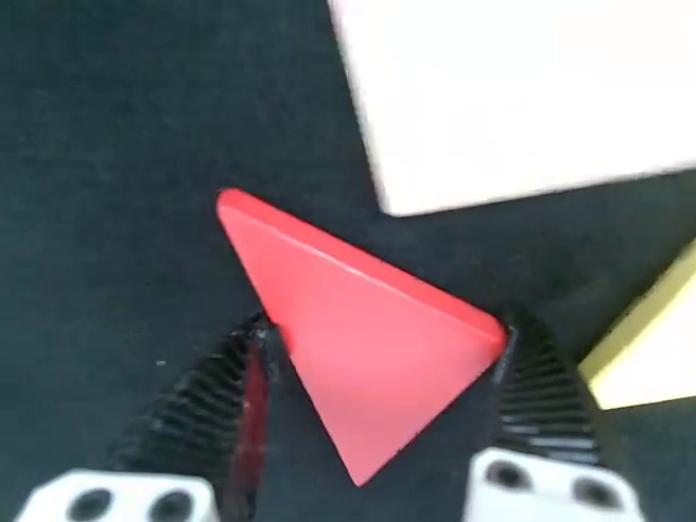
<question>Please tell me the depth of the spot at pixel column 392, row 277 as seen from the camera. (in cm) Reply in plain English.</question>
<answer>From where the picture was taken, the spot at pixel column 392, row 277 is about 11.6 centimetres away.</answer>
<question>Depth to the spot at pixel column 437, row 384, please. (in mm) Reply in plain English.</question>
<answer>The depth of the spot at pixel column 437, row 384 is 127 millimetres.</answer>
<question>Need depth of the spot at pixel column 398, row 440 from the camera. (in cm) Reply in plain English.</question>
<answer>Relative to the camera, the spot at pixel column 398, row 440 sits at a depth of 14.2 centimetres.</answer>
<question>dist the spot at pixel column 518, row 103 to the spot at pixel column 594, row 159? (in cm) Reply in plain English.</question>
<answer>The real-world distance between the spot at pixel column 518, row 103 and the spot at pixel column 594, row 159 is approximately 2.1 centimetres.</answer>
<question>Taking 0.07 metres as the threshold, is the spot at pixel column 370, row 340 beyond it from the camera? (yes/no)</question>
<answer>yes</answer>
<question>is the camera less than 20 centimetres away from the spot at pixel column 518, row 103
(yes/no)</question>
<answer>yes</answer>
